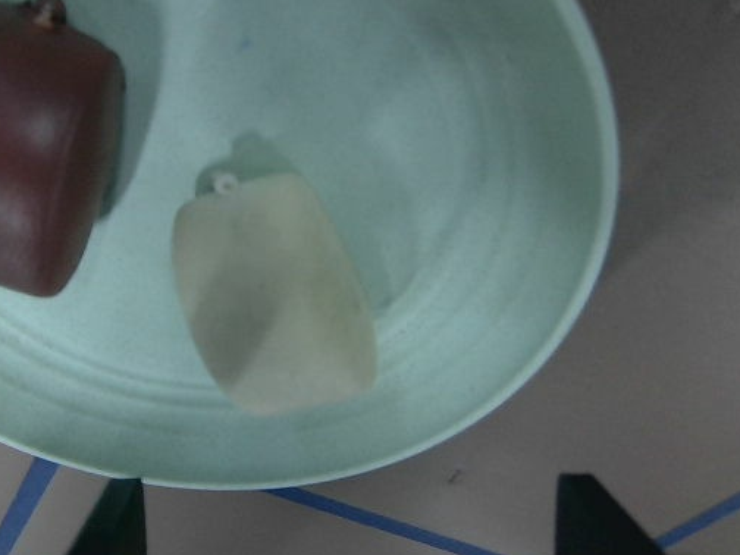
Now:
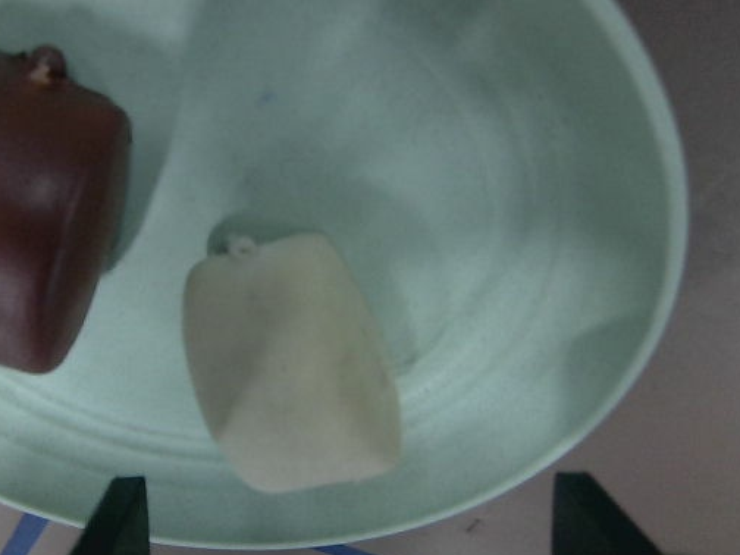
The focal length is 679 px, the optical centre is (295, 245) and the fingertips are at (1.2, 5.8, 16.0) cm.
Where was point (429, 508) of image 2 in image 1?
[406, 443]
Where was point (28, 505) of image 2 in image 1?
[37, 449]
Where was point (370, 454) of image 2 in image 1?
[343, 369]
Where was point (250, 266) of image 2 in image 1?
[233, 201]
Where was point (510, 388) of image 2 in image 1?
[476, 324]
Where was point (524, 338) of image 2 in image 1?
[488, 275]
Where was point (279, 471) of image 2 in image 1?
[261, 386]
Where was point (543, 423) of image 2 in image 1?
[507, 355]
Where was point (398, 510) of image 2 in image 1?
[378, 447]
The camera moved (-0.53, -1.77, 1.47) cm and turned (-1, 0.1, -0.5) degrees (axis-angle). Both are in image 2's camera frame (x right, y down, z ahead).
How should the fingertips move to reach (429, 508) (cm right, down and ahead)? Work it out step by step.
Match in image 1: (406, 443)
Lens distortion: small
Without the rotation = (406, 443) rotated by (1, -0.1, 0.5) degrees = (403, 431)
Parallax in y = 431 − 508 = -77 px
Pixels from centre = 431 − 245 = 186 px
Depth = (focal length × move down − pixels from centre × move ahead) ÷ parallax = (679 × (-1.77) − 186 × 1.47) ÷ (-77) = (-1201.83 − 273.42) ÷ (-77) = -1475.25 ÷ (-77) = 19.2 cm
Right of the camera = (x − centre x) × depth ÷ focal length = (429 − 295) × 19.2 ÷ 679 = 3.8 cm
Down from the camera = (y − centre y) × depth ÷ focal length = (508 − 245) × 19.2 ÷ 679 = 7.4 cm
Offset = (right, down, depth) − fingertips = (3.8, 7.4, 19.2) − (1.2, 5.8, 16.0) = (2.6, 1.6, 3.2) cm
Is that point where the fingertips would close? no
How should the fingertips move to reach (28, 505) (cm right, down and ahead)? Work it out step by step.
Match in image 1: (37, 449)
Lens distortion: small
Without the rotation = (37, 449) rotated by (1, -0.1, 0.5) degrees = (35, 434)
Parallax in y = 434 − 505 = -71 px
Pixels from centre = 434 − 245 = 189 px
Depth = (focal length × move down − pixels from centre × move ahead) ÷ parallax = (679 × (-1.77) − 189 × 1.47) ÷ (-71) = (-1201.83 − 277.83) ÷ (-71) = -1479.66 ÷ (-71) = 20.8 cm
Right of the camera = (x − centre x) × depth ÷ focal length = (28 − 295) × 20.8 ÷ 679 = -8.2 cm
Down from the camera = (y − centre y) × depth ÷ focal length = (505 − 245) × 20.8 ÷ 679 = 8.0 cm
Offset = (right, down, depth) − fingertips = (-8.2, 8.0, 20.8) − (1.2, 5.8, 16.0) = (-9.4, 2.2, 4.8) cm
Is that point where the fingertips would close? no
